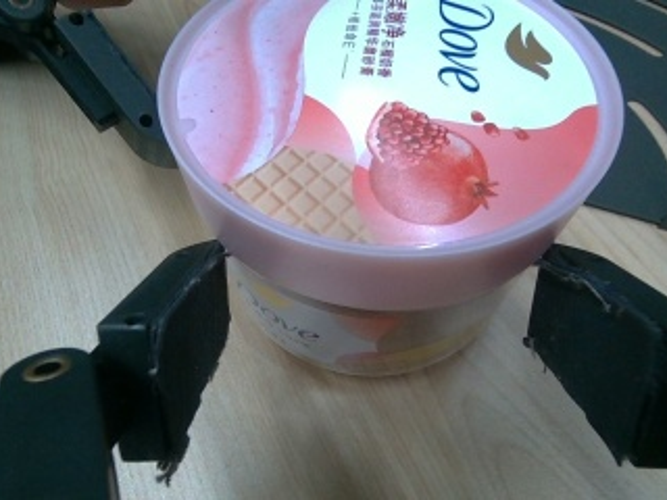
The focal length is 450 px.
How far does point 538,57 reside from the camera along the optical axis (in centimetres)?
8.5

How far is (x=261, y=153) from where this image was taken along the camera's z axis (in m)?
0.076

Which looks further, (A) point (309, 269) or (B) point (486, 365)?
(B) point (486, 365)

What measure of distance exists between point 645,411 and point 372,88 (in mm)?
68

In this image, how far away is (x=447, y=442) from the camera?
130 millimetres

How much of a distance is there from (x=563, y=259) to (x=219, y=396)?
104 mm

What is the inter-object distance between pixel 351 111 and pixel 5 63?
0.246m

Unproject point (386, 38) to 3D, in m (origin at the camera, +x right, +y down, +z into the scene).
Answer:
(0.010, -0.041, 0.087)

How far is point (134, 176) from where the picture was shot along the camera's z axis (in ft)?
0.623

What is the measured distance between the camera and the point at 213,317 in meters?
0.085

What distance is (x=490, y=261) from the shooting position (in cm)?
7.0

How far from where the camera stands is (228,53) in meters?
0.086

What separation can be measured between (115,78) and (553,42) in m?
0.096

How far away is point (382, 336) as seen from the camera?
88 millimetres

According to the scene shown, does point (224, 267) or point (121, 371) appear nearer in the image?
point (121, 371)

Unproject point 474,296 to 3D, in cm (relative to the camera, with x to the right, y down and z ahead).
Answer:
(2.4, 0.8, 7.7)

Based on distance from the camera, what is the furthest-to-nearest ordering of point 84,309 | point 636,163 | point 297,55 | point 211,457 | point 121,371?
point 636,163 → point 84,309 → point 211,457 → point 297,55 → point 121,371
